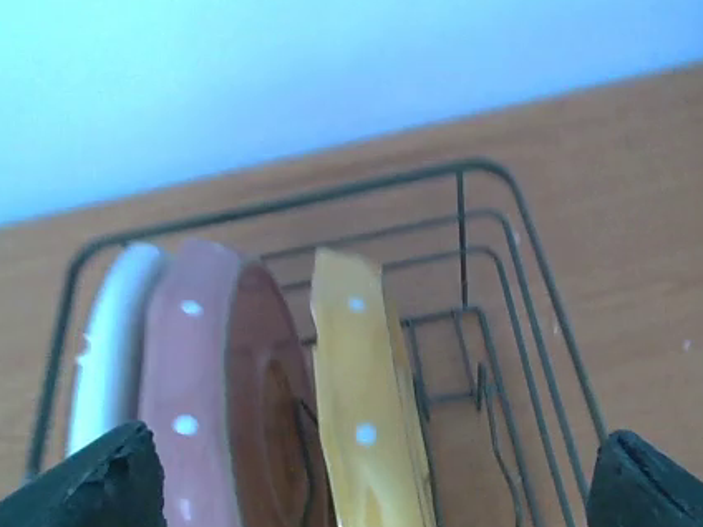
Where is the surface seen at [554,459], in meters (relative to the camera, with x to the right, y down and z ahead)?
(0.115, 0.111, 0.369)

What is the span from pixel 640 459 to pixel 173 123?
0.50 metres

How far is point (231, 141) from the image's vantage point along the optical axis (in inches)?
21.53

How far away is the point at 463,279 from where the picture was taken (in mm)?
442

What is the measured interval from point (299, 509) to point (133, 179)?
0.37 metres

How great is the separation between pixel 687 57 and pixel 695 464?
1.144 feet

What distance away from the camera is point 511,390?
15.65 inches

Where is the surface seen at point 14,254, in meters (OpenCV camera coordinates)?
(-0.284, -0.008, 0.551)

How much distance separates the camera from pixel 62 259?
0.54m

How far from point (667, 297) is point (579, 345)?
0.220 ft

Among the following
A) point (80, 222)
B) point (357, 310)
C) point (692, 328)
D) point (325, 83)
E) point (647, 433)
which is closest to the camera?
point (357, 310)

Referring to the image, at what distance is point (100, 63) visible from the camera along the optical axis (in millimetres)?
472

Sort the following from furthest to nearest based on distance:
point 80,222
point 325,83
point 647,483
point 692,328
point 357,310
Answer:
point 80,222 > point 325,83 > point 692,328 > point 357,310 > point 647,483

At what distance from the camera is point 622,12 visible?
487mm

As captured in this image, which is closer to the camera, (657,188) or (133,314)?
(133,314)

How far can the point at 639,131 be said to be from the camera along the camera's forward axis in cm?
49.3

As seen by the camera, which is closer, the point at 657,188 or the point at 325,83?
the point at 657,188

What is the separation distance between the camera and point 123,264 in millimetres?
263

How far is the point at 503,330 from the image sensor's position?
0.42m

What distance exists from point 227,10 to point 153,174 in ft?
0.57

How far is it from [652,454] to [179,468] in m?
0.17

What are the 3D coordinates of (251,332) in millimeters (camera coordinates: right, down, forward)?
(-41, 28, 272)

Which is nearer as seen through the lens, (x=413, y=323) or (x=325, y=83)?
(x=413, y=323)
